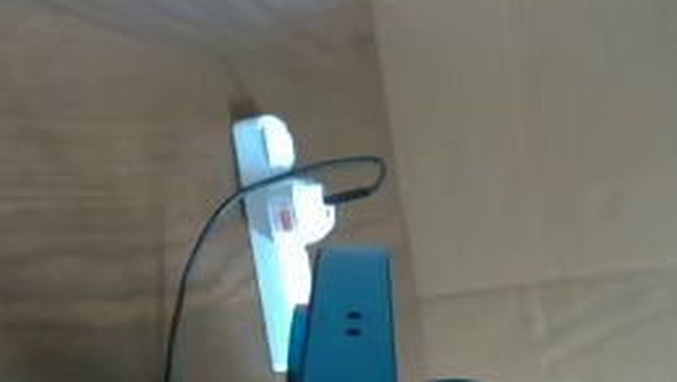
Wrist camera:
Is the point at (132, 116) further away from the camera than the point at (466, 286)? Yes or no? no
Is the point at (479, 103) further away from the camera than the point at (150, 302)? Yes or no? yes
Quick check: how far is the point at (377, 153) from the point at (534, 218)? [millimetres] about 207 mm
